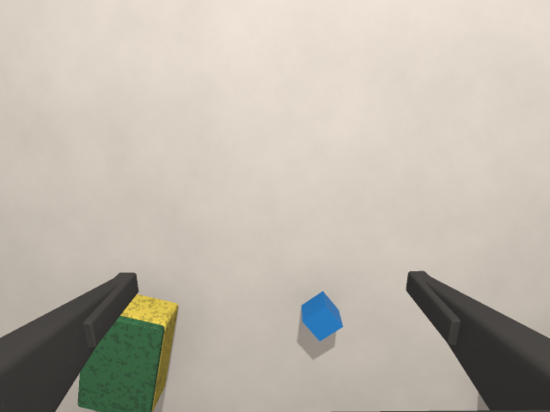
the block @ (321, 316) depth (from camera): 0.237 metres.
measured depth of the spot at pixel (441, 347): 0.265 metres.
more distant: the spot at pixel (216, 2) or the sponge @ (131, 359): The sponge @ (131, 359).
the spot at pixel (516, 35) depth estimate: 0.202 metres.
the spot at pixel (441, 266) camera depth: 0.246 metres.
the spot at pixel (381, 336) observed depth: 0.265 metres.
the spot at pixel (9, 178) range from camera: 0.244 metres.
